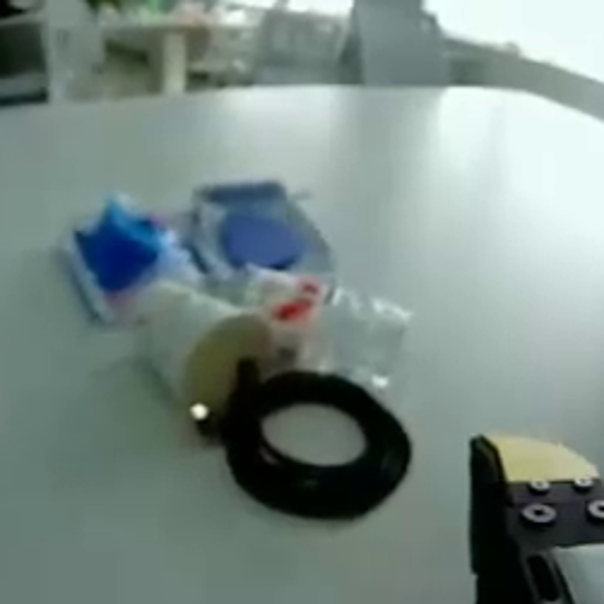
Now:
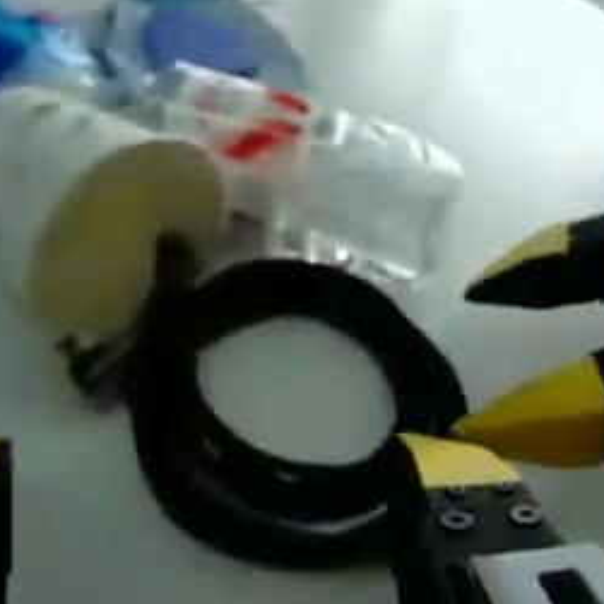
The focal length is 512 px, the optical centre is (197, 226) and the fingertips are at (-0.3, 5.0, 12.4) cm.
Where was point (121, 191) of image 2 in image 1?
[223, 339]
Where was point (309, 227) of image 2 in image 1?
[321, 354]
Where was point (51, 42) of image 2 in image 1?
[167, 245]
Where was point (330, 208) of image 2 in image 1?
[332, 343]
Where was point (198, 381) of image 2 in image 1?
[263, 431]
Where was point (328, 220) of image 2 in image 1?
[331, 350]
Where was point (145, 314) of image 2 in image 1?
[232, 397]
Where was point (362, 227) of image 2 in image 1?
[351, 353]
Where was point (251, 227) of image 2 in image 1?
[289, 356]
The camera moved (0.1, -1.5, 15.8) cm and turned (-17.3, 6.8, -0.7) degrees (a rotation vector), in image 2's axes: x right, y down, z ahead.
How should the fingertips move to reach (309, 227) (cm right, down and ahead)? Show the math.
In image 1: (321, 354)
Lens distortion: too large to triangulate
Depth: about 17.8 cm
Right of the camera = (x - centre x) * depth / focal length = (309 - 197) * 17.8 / 512 = 3.9 cm
Down from the camera = (y - centre y) * depth / focal length = (227 - 226) * 17.8 / 512 = 0.0 cm
Offset = (right, down, depth) - fingertips = (3.9, 0.0, 17.8) - (-0.3, 5.0, 12.4) = (4.2, -5.0, 5.4) cm
Would closing now pinch that exact spot? no
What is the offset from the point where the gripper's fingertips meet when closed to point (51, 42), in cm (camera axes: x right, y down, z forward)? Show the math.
In image 1: (167, 245)
Lens distortion: too large to triangulate
Depth: about 21.7 cm
Right of the camera: about -6.7 cm
Down from the camera: about -8.4 cm
Offset = (right, down, depth) - fingertips = (-6.7, -8.4, 21.7) - (-0.3, 5.0, 12.4) = (-6.4, -13.4, 9.3) cm
Would closing now pinch that exact spot? no
